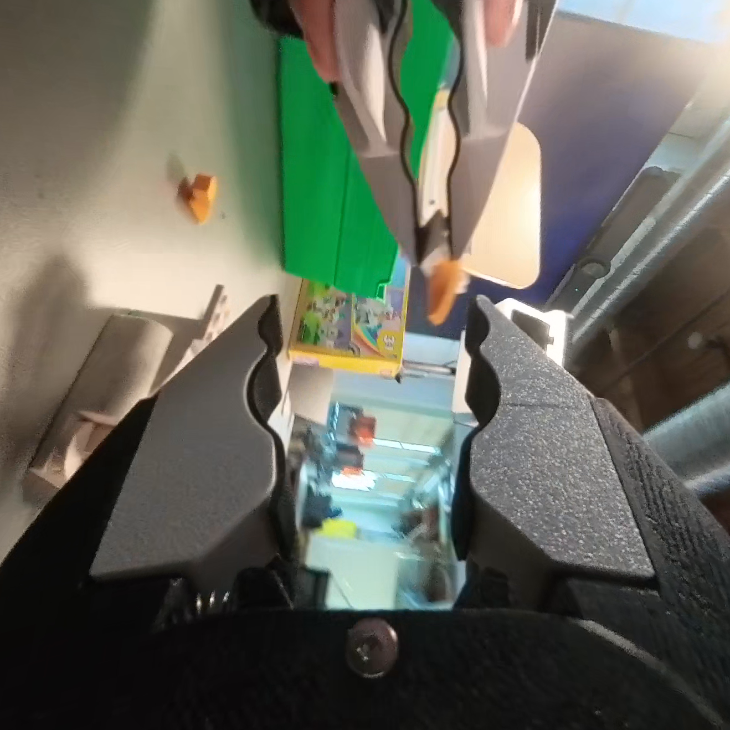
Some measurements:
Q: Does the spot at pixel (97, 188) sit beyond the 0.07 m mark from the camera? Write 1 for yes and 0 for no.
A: 1
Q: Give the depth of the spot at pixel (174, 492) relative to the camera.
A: 7.5 cm, roughly.
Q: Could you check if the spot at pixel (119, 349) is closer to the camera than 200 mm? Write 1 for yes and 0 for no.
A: 1
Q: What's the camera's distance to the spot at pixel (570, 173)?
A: Somewhere near 168.4 cm.
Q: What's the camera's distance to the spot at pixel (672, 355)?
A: 322.8 cm or so.
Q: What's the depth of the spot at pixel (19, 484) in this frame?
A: That's 11.1 cm.
